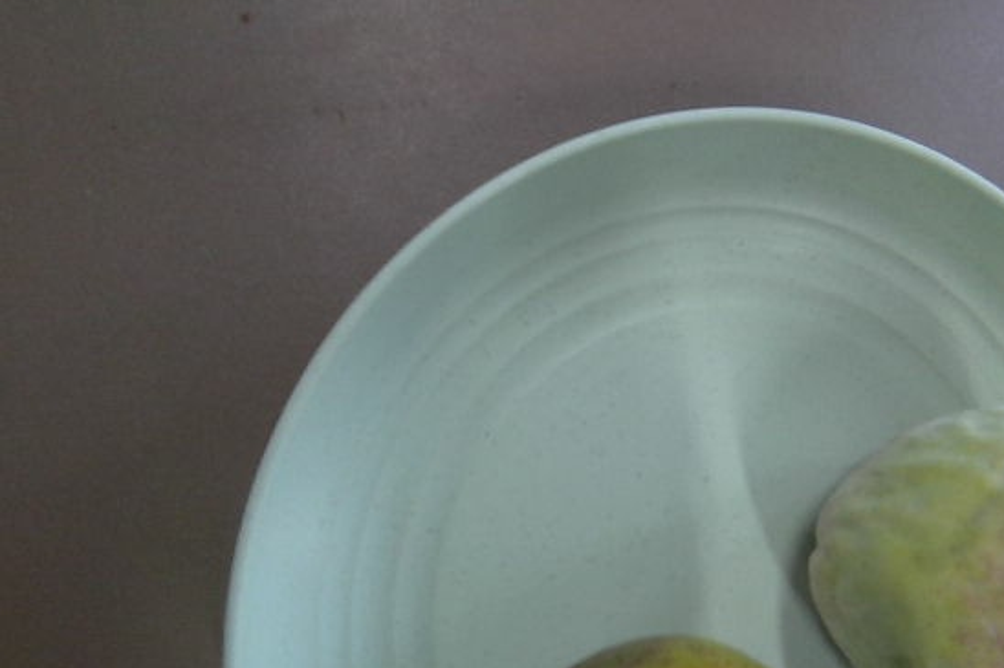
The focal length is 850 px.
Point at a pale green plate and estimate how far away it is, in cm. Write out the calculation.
Position in the image: (568, 438)
Opposite edges: (562, 147), (713, 636)
Span in the image = √((713 - 562)² + (636 - 147)²) = 512 px
Physical span ≈ 11.8 cm
Distance from the camera = focal length × physical span / span in the image = 850 × 11.8 / 512 = 19.6 cm
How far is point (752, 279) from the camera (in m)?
0.21
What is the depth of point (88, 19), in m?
0.18
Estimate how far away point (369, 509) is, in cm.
17.8
